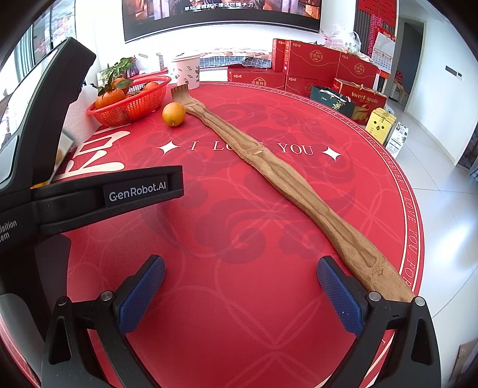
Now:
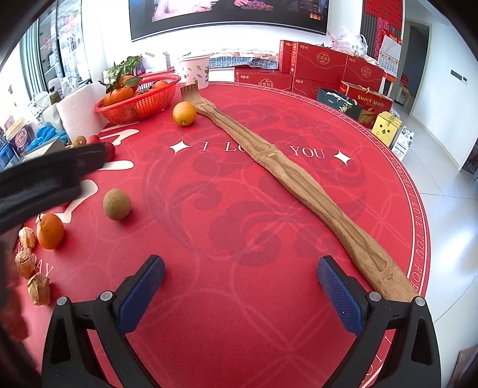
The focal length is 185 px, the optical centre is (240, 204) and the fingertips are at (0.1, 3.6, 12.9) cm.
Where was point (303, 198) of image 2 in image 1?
[289, 194]
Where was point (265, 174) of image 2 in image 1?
[252, 172]
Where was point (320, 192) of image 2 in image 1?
[307, 189]
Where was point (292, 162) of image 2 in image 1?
[278, 159]
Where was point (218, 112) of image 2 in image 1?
[207, 112]
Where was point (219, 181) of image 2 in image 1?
[205, 180]
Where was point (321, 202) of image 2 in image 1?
[307, 198]
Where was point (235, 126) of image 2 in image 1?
[223, 125]
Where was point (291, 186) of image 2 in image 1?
[277, 183]
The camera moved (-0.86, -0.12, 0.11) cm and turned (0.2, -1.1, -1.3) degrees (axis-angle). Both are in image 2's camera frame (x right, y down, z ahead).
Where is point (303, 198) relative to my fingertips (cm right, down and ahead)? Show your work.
Same point in image 1: (289, 194)
Lens distortion: too large to triangulate
Estimated depth ~ 14.0 cm
Right of the camera ~ 5.0 cm
Down from the camera ~ -0.5 cm
From the fingertips = (right, down, depth) - fingertips = (5.0, -0.5, 14.0) - (0.1, 3.6, 12.9) = (4.9, -4.1, 1.1) cm
Between the fingers? no
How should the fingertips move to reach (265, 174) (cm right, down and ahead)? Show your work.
Same point in image 1: (252, 172)
Lens distortion: small
With the camera's turn undone = (252, 172) rotated by (-0.2, 1.1, 1.3) degrees = (256, 173)
Disparity in x = 256 - 265 = -9 px, too small to triangulate
Estimated depth ~ 16.8 cm
Right of the camera = (x - centre x) * depth / focal length = (265 - 240) * 16.8 / 185 = 2.3 cm
Down from the camera = (y - centre y) * depth / focal length = (174 - 204) * 16.8 / 185 = -2.7 cm
From the fingertips = (right, down, depth) - fingertips = (2.3, -2.7, 16.8) - (0.1, 3.6, 12.9) = (2.2, -6.3, 3.9) cm
Between the fingers? no
